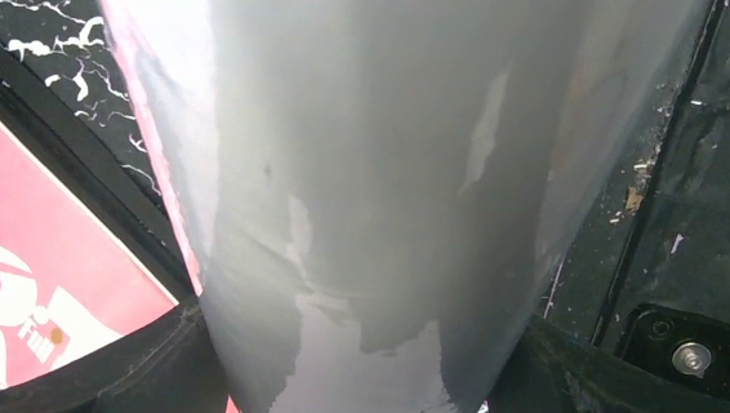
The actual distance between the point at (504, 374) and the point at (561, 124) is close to 7cm.
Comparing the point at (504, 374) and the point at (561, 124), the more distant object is the point at (504, 374).
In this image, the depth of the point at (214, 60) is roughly 5cm.
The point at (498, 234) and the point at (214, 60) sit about 4cm from each other.
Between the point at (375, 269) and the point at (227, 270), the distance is 2cm.
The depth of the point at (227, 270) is 7cm.
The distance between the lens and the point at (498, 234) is 6cm.
